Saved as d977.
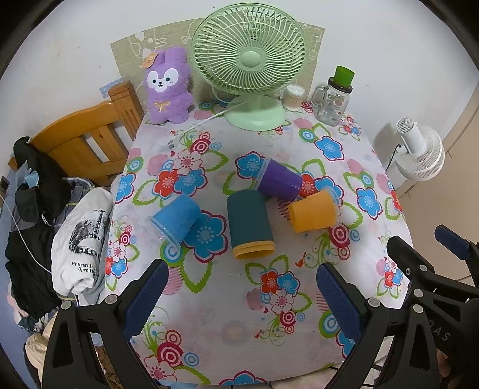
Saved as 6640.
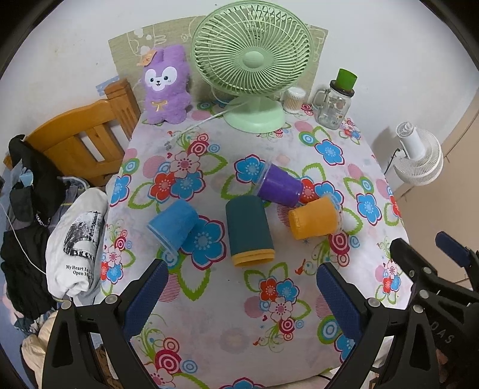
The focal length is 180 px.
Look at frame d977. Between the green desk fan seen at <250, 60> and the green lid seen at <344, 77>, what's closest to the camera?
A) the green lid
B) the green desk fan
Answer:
B
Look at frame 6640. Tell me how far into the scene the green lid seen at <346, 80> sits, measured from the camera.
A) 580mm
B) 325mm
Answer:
B
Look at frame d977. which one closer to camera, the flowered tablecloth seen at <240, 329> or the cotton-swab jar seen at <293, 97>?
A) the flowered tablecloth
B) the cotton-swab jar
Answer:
A
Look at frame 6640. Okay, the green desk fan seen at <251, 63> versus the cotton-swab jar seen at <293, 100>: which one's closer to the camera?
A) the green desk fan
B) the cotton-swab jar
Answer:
A
